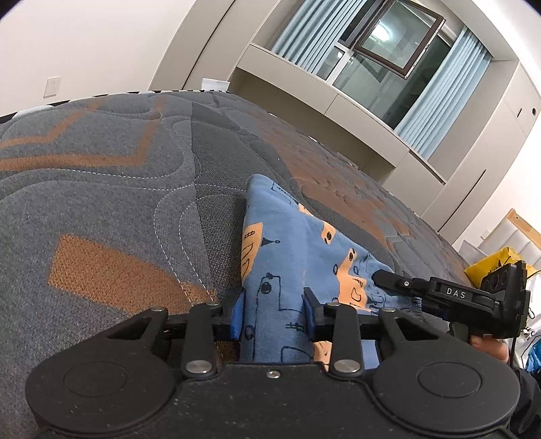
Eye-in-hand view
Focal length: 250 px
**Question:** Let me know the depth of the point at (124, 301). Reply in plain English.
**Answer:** The distance between the lens and the point at (124, 301) is 11.3 centimeters.

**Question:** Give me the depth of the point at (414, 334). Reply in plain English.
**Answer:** Measured from the camera, the point at (414, 334) is 7.9 centimeters away.

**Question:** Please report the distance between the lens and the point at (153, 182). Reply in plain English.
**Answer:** In camera coordinates, the point at (153, 182) has a depth of 21.5 centimeters.

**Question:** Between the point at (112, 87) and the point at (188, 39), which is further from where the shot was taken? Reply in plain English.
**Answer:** Ranking the point at (188, 39) and the point at (112, 87) by depth, the farther comes out as the point at (188, 39).

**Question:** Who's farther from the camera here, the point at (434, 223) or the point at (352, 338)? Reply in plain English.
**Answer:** In this photo, of the point at (434, 223) and the point at (352, 338), the more distant one is the point at (434, 223).

